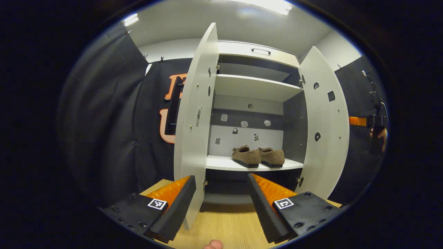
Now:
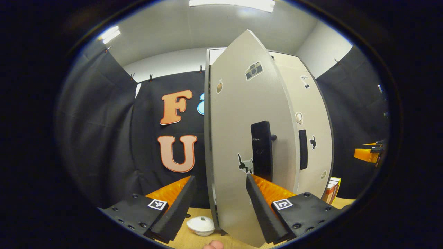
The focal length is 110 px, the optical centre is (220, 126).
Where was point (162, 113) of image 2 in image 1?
[168, 89]
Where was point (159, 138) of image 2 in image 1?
[161, 111]
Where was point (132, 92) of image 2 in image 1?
[143, 70]
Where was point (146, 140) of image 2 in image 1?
[149, 112]
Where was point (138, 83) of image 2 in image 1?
[149, 63]
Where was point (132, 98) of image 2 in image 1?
[142, 75]
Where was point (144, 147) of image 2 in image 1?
[145, 119]
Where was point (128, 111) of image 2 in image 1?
[137, 86]
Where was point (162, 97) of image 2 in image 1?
[170, 76]
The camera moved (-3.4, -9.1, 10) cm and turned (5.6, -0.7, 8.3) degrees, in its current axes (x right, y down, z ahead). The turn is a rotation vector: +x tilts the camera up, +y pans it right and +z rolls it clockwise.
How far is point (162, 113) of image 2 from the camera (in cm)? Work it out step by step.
In image 1: (168, 89)
Lens distortion: too large to triangulate
Estimated depth ≈ 82.7 cm
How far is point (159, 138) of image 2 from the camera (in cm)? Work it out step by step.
In image 1: (161, 111)
Lens distortion: too large to triangulate
Estimated depth ≈ 77.7 cm
